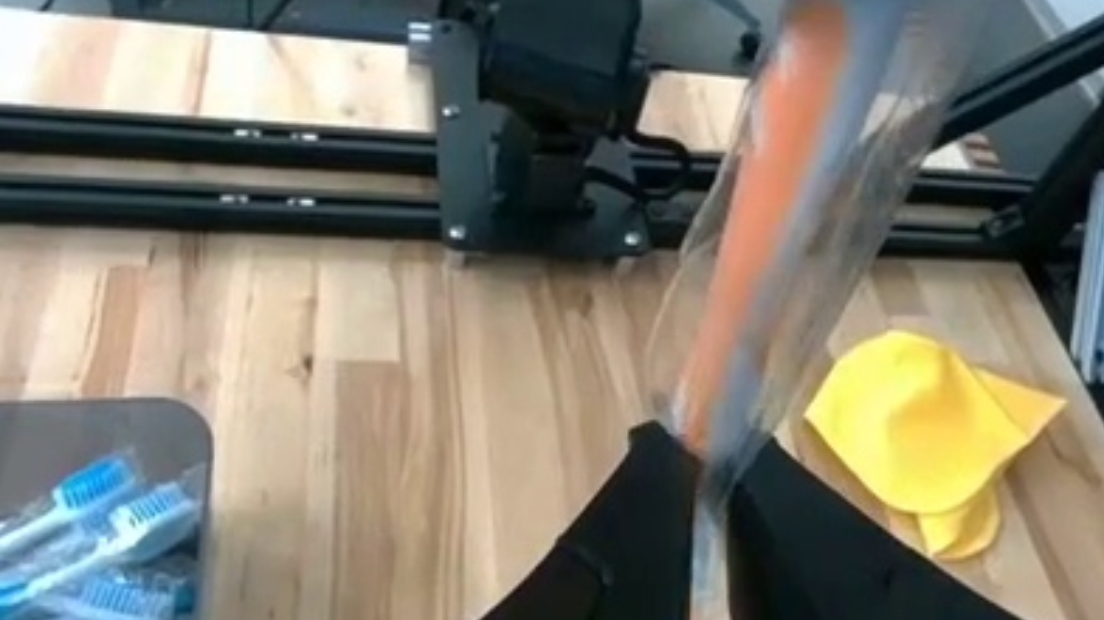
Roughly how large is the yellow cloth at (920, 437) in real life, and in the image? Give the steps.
Actual size: about 11.1 cm
Endpoints: (820, 386), (995, 476)
Size in the image = sqrt((995 - 820)^2 + (476 - 386)^2) = 197 px
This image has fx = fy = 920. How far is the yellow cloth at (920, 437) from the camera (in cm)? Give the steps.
Distance from the camera = focal length * actual size / size in the image = 920 * 11.1 / 197 = 51.8 cm
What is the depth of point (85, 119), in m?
0.53
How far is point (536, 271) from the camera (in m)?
0.56
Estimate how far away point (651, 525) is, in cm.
8.0
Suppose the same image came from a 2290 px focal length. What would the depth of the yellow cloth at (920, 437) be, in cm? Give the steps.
Distance from the camera = focal length * actual size / size in the image = 2290 * 11.1 / 197 = 129.0 cm
